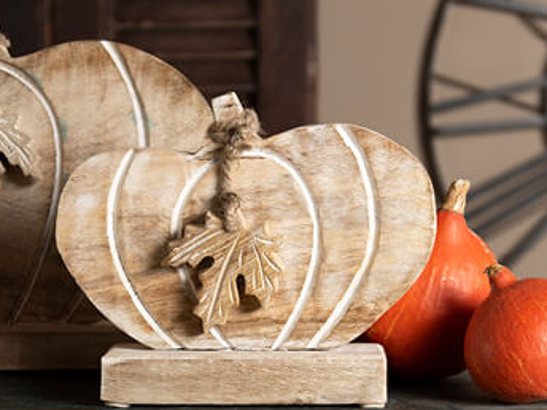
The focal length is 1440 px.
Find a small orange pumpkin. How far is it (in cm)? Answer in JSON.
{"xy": [531, 339], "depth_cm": 102.9}
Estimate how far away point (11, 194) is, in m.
1.18
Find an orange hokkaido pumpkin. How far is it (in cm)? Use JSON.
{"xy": [438, 299], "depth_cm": 111.8}
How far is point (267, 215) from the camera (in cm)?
106.0
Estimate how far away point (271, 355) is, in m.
1.06
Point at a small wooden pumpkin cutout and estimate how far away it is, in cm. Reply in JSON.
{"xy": [280, 185], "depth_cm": 105.9}
